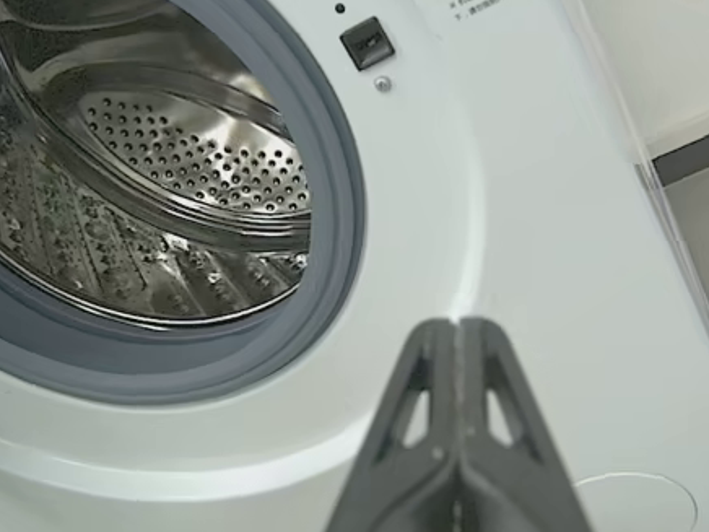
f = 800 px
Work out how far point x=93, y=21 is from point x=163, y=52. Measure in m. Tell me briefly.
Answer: Around 0.072m, point to point.
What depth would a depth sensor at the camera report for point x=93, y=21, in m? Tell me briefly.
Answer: 0.849m, roughly.
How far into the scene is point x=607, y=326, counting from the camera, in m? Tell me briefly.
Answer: 0.482m.
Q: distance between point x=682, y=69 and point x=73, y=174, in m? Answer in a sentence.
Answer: That's roughly 0.731m.
